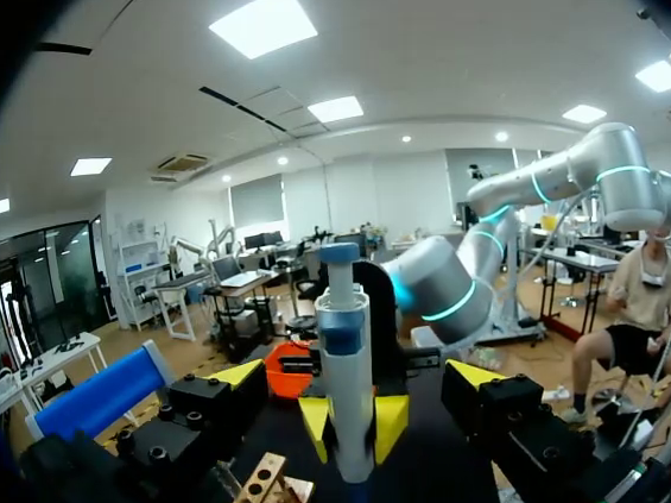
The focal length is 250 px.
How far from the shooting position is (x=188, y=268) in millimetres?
4840

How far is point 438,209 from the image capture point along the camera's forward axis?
4.94 metres

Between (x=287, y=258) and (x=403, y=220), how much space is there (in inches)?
125.58

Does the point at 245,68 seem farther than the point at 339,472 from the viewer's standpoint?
Yes

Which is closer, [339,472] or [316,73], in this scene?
[339,472]

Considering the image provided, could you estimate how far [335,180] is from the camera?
5396 millimetres

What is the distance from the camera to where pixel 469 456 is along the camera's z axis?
28.3cm

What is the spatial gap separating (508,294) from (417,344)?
1.13m

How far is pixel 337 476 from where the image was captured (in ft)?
0.99

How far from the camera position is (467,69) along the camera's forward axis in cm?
178.7

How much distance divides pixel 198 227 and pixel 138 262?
1837 millimetres

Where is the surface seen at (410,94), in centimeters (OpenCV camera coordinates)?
(85.2, -190.9, 251.5)

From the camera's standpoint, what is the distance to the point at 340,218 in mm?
5486

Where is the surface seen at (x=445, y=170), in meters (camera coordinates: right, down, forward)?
(2.295, -1.751, 4.788)

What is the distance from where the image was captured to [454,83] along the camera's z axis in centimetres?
213.7

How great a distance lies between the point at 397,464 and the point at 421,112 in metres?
3.79

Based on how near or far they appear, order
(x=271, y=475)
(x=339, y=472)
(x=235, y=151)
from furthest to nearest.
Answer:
(x=235, y=151) → (x=339, y=472) → (x=271, y=475)

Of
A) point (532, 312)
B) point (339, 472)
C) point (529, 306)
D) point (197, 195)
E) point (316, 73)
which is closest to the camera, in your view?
point (339, 472)

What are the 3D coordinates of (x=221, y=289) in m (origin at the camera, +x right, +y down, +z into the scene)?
(-1.008, 0.318, 2.047)

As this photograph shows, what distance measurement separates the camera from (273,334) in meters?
2.70

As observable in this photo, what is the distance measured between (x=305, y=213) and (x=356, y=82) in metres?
3.72

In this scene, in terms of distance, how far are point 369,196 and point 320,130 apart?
2060 millimetres

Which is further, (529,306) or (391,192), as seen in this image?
(391,192)
